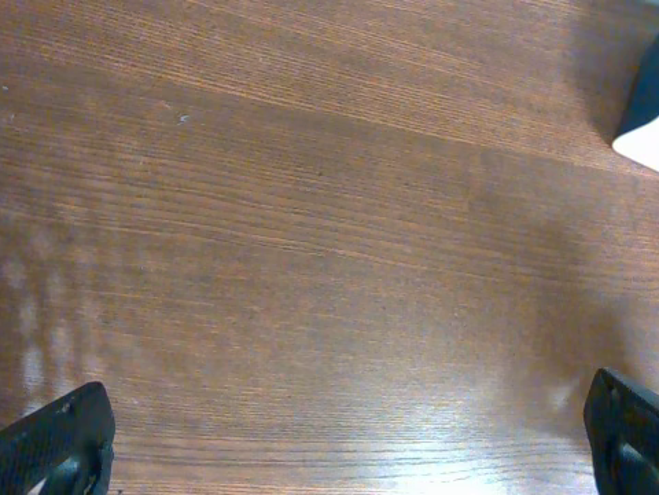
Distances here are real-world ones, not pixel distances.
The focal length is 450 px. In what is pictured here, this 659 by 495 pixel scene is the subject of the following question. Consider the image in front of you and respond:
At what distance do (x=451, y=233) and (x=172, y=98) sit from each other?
231mm

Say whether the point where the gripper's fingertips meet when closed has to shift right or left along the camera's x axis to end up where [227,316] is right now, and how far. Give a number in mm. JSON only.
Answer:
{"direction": "left", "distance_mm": 75}

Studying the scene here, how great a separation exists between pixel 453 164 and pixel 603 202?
142mm

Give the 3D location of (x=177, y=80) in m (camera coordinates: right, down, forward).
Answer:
(-0.107, -0.118, 0.315)

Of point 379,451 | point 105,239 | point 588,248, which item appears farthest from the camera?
point 588,248

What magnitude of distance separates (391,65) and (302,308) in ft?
0.65

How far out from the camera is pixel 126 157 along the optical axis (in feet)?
1.02

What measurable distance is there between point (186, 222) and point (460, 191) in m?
0.21

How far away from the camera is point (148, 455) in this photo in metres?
0.32

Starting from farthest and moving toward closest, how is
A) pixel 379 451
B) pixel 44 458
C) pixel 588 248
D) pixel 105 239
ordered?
1. pixel 588 248
2. pixel 379 451
3. pixel 105 239
4. pixel 44 458

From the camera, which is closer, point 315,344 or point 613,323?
point 315,344

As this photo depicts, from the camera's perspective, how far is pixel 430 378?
1.165ft

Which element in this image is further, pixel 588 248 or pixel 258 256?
pixel 588 248

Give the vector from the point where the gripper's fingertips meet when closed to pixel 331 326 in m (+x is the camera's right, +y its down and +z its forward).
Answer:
(0.001, 0.026, 0.245)

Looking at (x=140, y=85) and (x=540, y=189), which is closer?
(x=140, y=85)

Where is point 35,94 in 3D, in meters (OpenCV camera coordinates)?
(-0.197, -0.103, 0.300)

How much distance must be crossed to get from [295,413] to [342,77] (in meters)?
0.26

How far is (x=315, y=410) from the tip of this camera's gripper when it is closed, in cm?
26.1

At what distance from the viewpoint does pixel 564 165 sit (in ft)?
1.22

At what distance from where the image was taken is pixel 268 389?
0.33m

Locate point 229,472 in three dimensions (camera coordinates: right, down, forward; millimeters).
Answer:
(-74, 167, 330)

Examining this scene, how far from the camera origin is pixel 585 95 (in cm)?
37.2

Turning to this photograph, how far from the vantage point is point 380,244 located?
13.57 inches

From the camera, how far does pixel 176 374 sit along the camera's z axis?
32.2 centimetres

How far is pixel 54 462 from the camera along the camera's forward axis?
77 millimetres

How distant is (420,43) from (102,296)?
0.989 ft

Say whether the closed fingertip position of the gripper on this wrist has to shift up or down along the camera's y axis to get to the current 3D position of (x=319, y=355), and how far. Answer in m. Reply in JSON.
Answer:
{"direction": "down", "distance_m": 0.048}
